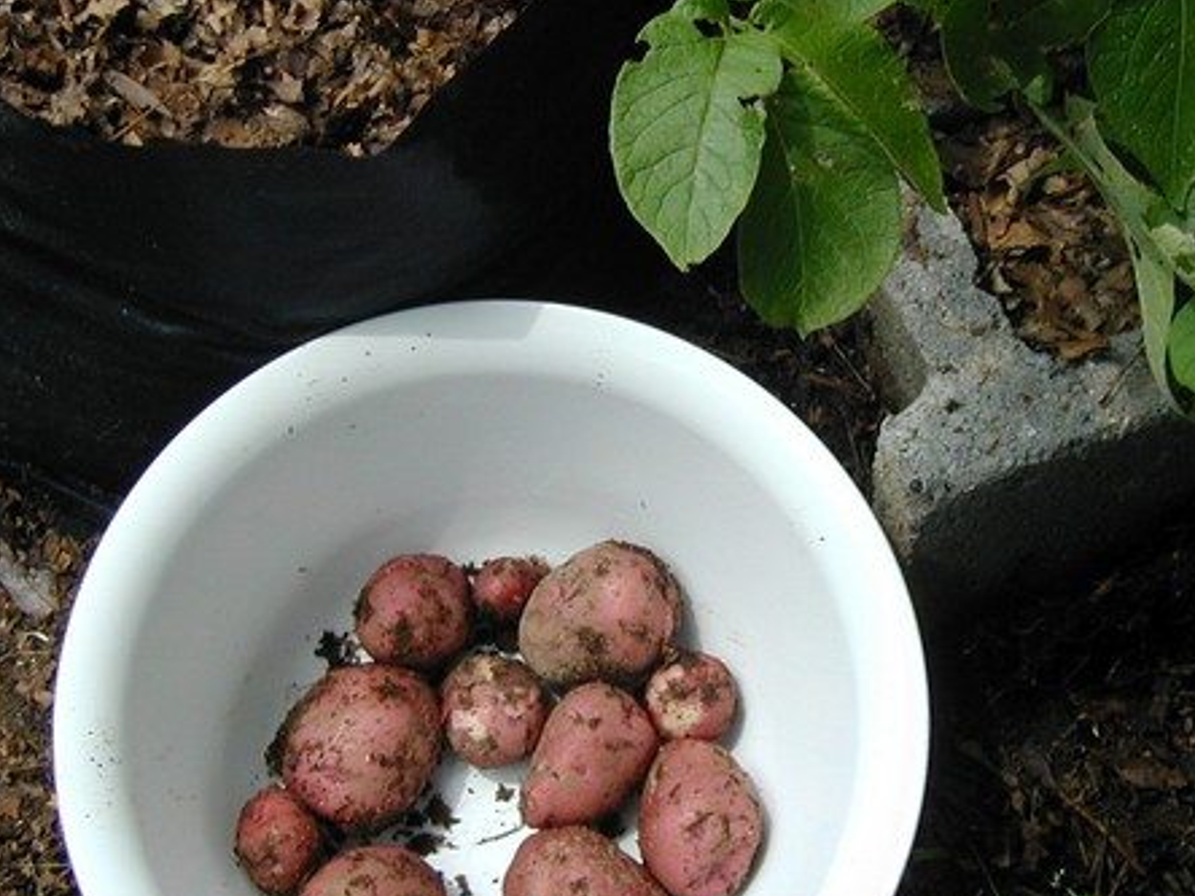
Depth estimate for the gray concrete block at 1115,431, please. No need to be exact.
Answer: 116 centimeters
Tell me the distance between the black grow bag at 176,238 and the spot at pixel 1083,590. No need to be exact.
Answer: 43 centimeters
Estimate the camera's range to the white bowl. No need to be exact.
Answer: 120 centimeters
